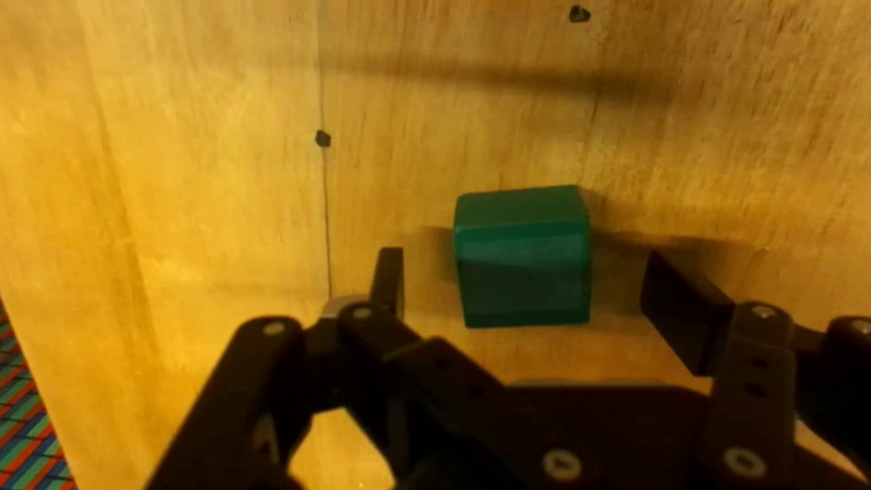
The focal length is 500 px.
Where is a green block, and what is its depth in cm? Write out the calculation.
Pixel: (521, 229)
Endpoints: (456, 259), (590, 253)
Span in pixels = √((590 − 456)² + (259 − 253)²) = 134 px
Physical span ≈ 3.9 cm
Distance from the camera = focal length × physical span ÷ span in pixels = 500 × 3.9 ÷ 134 = 14.6 cm
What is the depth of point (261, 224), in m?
0.189
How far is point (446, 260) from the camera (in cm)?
18.6
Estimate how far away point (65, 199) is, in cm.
19.4
